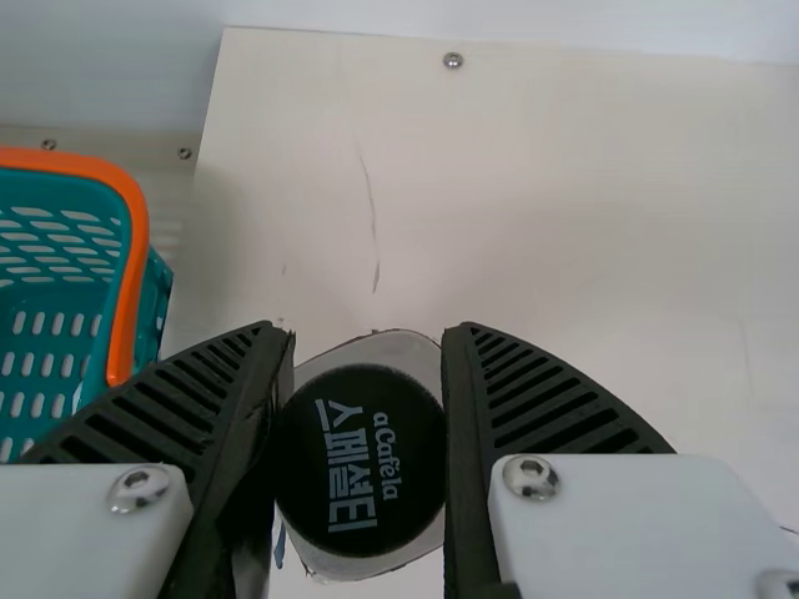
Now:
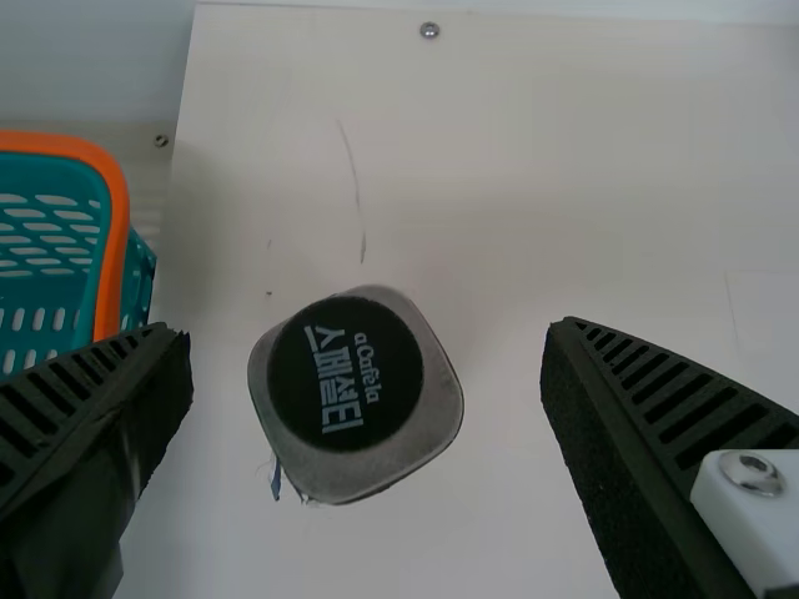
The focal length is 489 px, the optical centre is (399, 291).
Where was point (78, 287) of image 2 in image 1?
[97, 295]
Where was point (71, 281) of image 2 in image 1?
[91, 288]
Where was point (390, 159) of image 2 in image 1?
[407, 188]
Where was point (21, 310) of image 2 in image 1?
[42, 313]
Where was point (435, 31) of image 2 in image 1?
[458, 62]
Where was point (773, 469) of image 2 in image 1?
on the gripper
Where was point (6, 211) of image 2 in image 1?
[32, 223]
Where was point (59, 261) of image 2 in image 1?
[80, 270]
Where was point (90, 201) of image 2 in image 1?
[111, 218]
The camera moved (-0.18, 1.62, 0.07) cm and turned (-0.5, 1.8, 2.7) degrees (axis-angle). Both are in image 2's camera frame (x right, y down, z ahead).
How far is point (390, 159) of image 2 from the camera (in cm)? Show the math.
Same point in image 1: (407, 188)
Lens distortion: small
Without the rotation = (407, 188) rotated by (0.5, -1.8, -2.7) degrees = (387, 184)
Shift in y = 184 − 159 = 25 px
Pixels from centre = 184 − 291 = -107 px
Depth = (focal length × move down − pixels from centre × move ahead) ÷ shift = (489 × 1.62 − (-107) × 0.07) ÷ 25 = (792.18 − (-7.49)) ÷ 25 = 799.67 ÷ 25 = 32.0 cm
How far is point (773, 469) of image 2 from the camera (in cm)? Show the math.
Same point in image 1: it moves with the camera, so can't triangulate
Depth ≈ 6.2 cm
